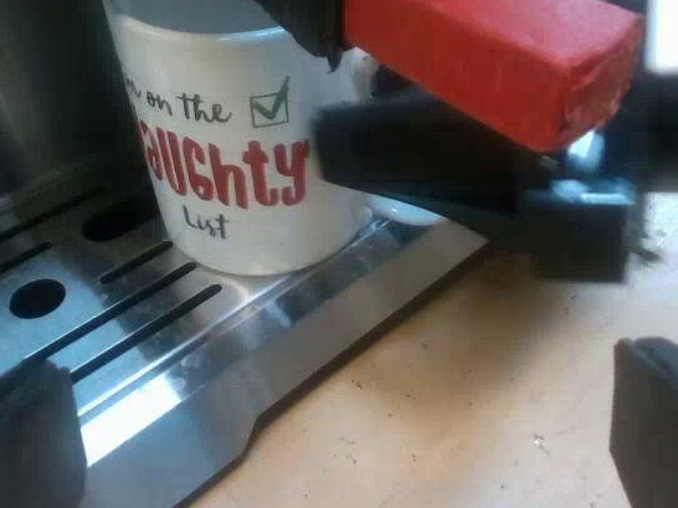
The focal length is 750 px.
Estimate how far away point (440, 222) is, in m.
0.293
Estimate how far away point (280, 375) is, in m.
0.260
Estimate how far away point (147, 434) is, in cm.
22.8
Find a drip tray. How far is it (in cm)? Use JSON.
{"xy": [179, 350], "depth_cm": 24.4}
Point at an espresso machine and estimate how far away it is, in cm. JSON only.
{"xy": [46, 257], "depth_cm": 27.6}
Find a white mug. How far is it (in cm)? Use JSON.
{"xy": [226, 93], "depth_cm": 21.6}
